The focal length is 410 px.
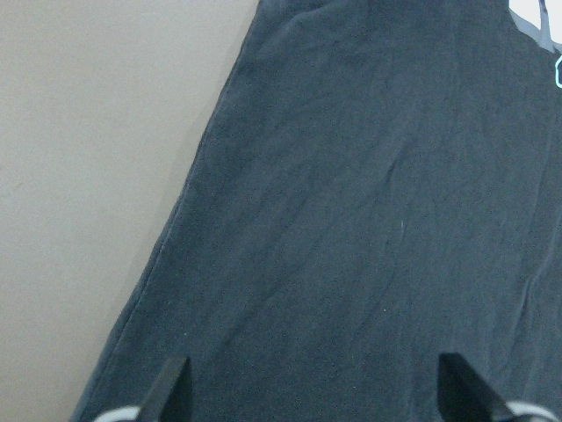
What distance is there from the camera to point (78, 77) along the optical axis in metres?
0.225

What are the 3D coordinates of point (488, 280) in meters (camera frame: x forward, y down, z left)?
(0.290, 0.047, -0.147)

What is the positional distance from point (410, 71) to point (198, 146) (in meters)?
0.173

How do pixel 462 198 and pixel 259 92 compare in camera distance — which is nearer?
pixel 259 92

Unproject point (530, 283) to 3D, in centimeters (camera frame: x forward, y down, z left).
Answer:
(30.3, 5.2, -18.5)

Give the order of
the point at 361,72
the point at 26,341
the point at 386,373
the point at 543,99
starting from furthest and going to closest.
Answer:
the point at 543,99
the point at 361,72
the point at 386,373
the point at 26,341

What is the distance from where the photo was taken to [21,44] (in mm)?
219

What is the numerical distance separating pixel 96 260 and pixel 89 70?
0.349 ft

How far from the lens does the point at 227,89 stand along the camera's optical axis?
0.828ft

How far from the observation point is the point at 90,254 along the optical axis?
0.206 m

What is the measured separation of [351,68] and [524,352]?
233 millimetres

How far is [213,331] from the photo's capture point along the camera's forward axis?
0.716 ft

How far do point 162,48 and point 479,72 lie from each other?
24.6 centimetres

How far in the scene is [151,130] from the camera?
23.1 cm

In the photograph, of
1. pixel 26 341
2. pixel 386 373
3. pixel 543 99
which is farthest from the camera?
pixel 543 99

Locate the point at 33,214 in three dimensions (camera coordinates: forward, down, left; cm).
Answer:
(20.3, 0.1, 12.3)

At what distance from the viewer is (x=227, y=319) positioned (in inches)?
8.74

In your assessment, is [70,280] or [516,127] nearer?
[70,280]

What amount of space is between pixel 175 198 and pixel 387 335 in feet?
0.504

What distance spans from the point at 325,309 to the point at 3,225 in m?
0.176

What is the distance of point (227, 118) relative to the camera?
247 mm

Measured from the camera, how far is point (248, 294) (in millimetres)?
229
